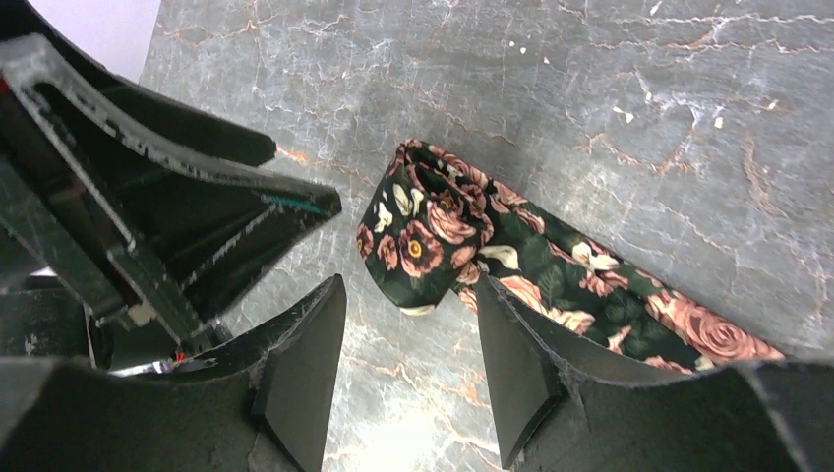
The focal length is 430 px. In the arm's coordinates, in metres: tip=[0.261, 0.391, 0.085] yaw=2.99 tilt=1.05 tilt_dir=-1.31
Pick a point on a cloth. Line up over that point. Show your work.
Cloth: pixel (449, 228)
Going straight down, the gripper lands at: (459, 279)
Offset right in the picture ≈ 0.001 m
Offset up in the picture ≈ 0.021 m
Picture right, in the arm's axes = (cos(yaw), sin(yaw)) = (cos(2.99), sin(2.99)) = (-0.989, 0.151)
Picture up, in the arm's axes = (-sin(yaw), cos(yaw)) = (-0.151, -0.989)
Move = offset right × picture right + offset up × picture up = 0.001 × (-0.989, 0.151) + 0.021 × (-0.151, -0.989) = (-0.004, -0.021) m
Target = tip + move = (0.261, 0.391) + (-0.004, -0.021) = (0.257, 0.370) m
Distance to move = √((-0.004)² + (-0.021)²) = 0.021 m
Lined up already (within 0.02 m)? 0.021 ≥ 0.02, so no
